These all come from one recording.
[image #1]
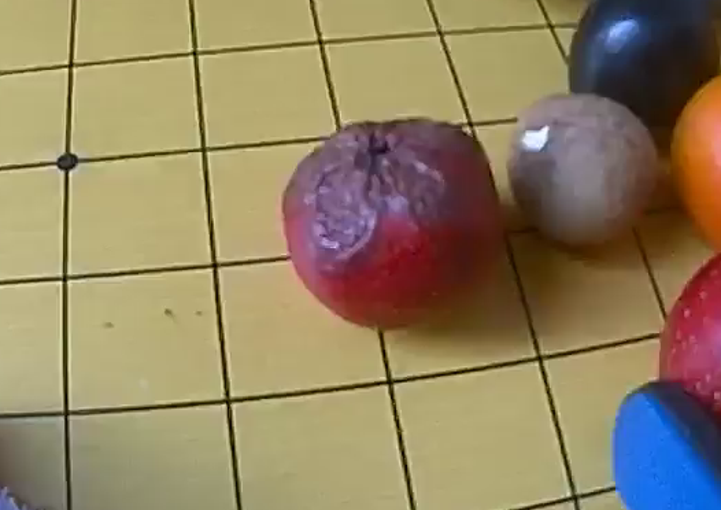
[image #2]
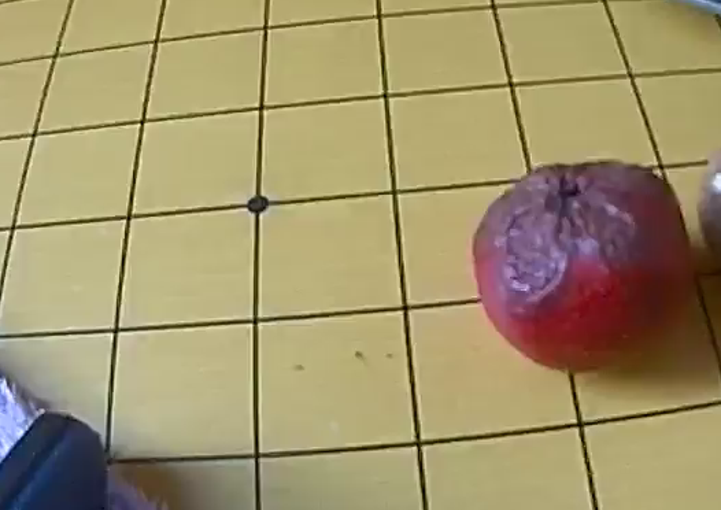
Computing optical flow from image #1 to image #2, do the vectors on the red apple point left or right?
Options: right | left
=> right
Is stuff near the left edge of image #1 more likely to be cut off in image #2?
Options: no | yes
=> no
